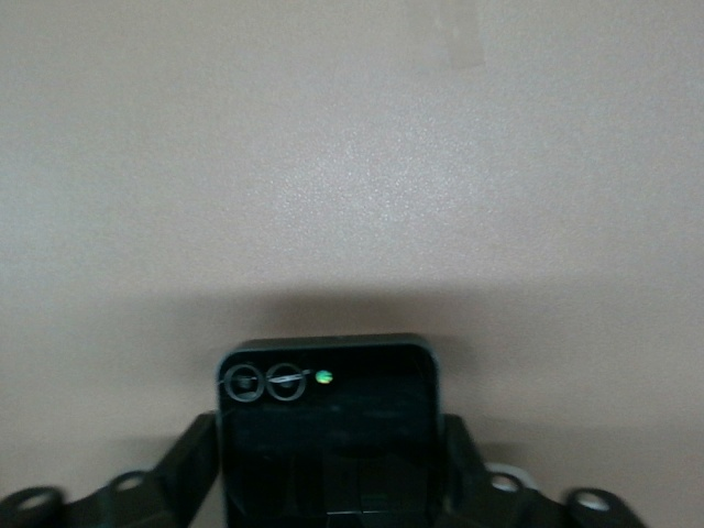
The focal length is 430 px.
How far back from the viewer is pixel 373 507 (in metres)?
0.131

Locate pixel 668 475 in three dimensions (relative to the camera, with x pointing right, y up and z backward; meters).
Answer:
(0.108, -0.072, -0.146)

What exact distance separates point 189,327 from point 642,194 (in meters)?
0.163

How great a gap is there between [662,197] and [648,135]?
0.021 metres

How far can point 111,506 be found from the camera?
0.099 meters

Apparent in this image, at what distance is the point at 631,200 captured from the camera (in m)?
0.143

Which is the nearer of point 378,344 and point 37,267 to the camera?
point 378,344

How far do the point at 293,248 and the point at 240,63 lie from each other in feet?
0.218

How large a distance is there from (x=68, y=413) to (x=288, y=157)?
0.399ft

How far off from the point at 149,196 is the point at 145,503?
0.098 meters

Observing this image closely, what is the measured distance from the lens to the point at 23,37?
149 millimetres

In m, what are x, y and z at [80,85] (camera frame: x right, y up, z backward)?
(-0.097, 0.065, -0.149)

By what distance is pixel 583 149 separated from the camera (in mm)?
143

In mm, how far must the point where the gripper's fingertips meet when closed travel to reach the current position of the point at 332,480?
33

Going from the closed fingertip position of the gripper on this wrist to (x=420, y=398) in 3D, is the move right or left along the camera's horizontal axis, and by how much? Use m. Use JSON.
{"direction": "right", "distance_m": 0.031}

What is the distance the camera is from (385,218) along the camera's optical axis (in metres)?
0.147

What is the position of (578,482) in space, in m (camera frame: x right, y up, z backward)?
(0.078, -0.075, -0.147)

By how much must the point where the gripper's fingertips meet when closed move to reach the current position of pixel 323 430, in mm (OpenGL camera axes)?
(1, 12, 32)

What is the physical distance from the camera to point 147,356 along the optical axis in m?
0.151

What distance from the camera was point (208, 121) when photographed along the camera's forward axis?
148mm

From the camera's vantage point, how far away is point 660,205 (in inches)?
5.64

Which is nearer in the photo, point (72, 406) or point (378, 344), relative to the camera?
point (378, 344)

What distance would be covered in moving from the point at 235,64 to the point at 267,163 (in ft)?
0.118

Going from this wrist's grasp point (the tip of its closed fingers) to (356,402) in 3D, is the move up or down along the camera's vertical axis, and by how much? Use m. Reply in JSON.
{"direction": "up", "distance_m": 0.021}
